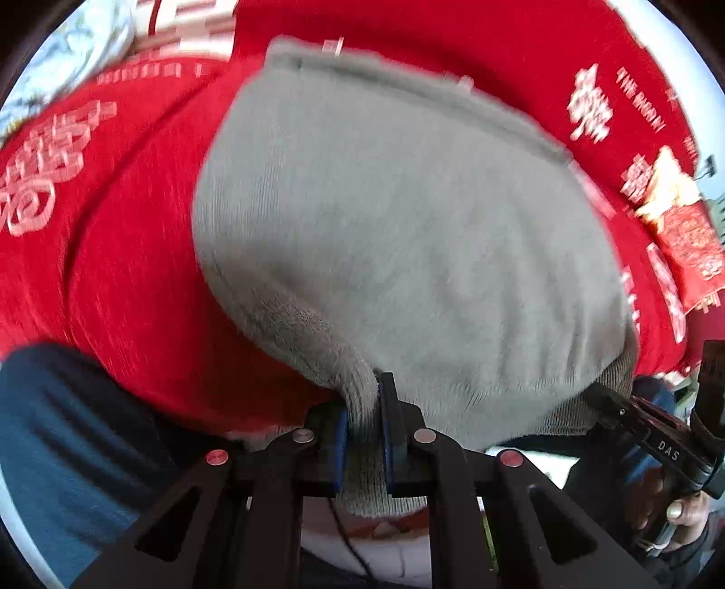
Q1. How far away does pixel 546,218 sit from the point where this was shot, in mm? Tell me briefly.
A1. 205 millimeters or so.

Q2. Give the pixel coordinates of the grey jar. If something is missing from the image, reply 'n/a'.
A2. n/a

